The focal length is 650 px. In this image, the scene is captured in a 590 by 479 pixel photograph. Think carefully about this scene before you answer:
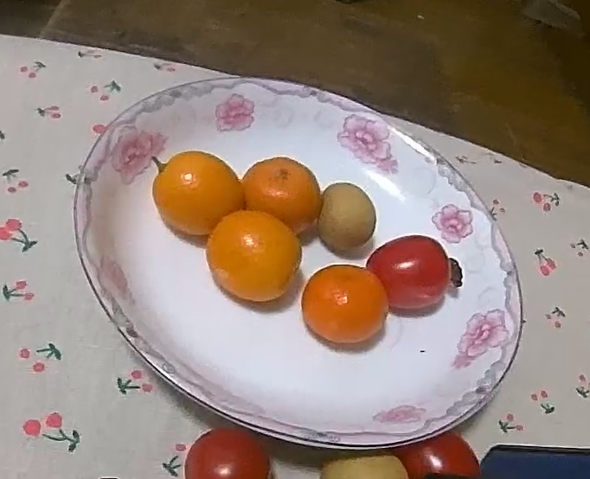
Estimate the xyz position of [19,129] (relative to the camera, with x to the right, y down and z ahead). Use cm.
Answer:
(-12.8, -5.6, 28.5)

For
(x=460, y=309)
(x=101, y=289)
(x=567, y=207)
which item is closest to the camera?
(x=101, y=289)

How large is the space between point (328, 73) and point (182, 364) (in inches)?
10.17

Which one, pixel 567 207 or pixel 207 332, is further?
pixel 567 207

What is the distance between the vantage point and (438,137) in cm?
36.7

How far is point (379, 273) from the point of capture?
26.3 cm

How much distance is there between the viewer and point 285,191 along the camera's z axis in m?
0.264

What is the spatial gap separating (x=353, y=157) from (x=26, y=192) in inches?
6.13

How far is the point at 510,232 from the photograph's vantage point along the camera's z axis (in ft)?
1.129

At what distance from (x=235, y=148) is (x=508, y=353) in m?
0.153

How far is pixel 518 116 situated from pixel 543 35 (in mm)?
397

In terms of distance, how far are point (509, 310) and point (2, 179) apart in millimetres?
224

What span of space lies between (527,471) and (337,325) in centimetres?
8.8

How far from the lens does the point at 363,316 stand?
24.3cm

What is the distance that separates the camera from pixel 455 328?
269mm

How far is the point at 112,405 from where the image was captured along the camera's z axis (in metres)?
0.214

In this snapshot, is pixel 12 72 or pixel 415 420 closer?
pixel 415 420

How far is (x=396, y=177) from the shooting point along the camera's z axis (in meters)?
0.317

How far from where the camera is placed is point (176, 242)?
0.258 m

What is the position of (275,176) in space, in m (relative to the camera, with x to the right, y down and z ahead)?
(-0.008, -0.026, 0.266)

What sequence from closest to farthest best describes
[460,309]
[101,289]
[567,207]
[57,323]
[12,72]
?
1. [101,289]
2. [57,323]
3. [460,309]
4. [12,72]
5. [567,207]

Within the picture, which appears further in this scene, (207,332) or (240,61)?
(240,61)

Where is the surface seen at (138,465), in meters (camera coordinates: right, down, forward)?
(-0.052, 0.075, 0.202)
